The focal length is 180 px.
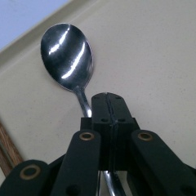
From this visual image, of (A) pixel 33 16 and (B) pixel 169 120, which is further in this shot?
(A) pixel 33 16

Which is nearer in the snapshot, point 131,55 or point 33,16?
point 131,55

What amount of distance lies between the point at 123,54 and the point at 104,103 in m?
0.060

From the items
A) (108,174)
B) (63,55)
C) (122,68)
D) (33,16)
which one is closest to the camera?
(108,174)

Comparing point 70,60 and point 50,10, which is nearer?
point 70,60

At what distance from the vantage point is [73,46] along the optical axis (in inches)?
4.34

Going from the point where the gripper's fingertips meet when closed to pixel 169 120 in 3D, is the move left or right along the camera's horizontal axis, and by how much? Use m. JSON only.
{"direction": "right", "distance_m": 0.040}

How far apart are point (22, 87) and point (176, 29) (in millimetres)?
127

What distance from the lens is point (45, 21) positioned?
0.493ft

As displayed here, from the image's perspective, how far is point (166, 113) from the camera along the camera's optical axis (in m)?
0.112

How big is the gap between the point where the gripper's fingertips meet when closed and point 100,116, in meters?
0.034

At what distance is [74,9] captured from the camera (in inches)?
6.34

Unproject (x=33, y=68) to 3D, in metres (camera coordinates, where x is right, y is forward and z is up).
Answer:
(-0.052, 0.139, 0.023)

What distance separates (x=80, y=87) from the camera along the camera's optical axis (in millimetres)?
121

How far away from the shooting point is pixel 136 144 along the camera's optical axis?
2.62 inches

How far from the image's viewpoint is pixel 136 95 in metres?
0.120

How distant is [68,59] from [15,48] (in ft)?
0.207

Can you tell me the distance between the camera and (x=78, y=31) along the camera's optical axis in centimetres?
11.3

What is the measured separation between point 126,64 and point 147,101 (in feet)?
0.107

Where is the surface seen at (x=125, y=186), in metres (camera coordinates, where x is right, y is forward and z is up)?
(0.013, 0.084, -0.042)

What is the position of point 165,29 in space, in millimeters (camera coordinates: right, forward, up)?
(53, 143, 54)

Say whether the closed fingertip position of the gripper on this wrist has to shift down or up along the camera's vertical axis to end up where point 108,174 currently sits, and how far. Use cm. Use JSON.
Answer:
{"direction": "down", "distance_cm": 2.8}

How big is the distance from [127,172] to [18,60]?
12.1 centimetres

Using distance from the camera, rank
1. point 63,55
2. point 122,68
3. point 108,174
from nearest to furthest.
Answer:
point 108,174, point 63,55, point 122,68

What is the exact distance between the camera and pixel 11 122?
4.68 inches

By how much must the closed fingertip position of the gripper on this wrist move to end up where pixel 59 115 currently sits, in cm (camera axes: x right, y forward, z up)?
(-2.8, 0.4, -0.4)
